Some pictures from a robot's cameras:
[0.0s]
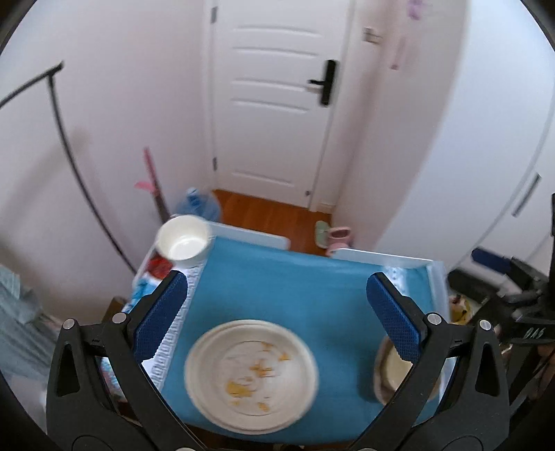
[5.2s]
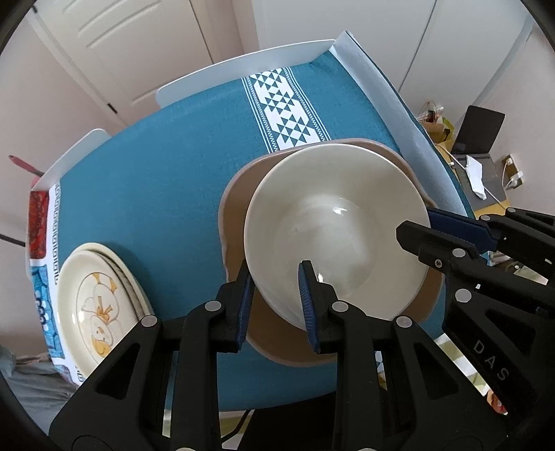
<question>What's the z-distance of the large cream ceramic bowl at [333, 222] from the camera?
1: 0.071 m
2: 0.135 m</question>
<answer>2</answer>
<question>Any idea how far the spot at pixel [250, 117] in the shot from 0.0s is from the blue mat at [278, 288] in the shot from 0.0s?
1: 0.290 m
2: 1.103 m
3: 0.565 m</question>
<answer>2</answer>
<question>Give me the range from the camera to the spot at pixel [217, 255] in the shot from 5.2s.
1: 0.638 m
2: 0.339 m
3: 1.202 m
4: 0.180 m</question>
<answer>4</answer>
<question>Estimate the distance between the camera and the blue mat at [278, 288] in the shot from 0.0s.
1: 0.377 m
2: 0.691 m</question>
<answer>1</answer>
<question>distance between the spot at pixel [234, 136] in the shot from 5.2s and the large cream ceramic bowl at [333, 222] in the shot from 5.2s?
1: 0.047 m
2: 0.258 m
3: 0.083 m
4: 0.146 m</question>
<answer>4</answer>
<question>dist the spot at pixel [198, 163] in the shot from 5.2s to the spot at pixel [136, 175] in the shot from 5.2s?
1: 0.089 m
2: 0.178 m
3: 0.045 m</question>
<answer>1</answer>
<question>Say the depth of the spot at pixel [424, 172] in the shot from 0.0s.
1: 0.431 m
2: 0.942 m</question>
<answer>1</answer>
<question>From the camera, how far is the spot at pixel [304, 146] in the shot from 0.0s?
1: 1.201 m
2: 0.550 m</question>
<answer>1</answer>
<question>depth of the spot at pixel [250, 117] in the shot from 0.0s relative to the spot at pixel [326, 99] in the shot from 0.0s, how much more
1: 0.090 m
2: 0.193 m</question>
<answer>2</answer>
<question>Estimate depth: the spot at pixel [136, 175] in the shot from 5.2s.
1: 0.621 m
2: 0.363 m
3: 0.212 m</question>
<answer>3</answer>
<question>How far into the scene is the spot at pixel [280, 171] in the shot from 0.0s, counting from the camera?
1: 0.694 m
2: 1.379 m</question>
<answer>2</answer>
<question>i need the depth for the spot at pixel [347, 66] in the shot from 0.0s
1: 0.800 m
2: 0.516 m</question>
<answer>1</answer>
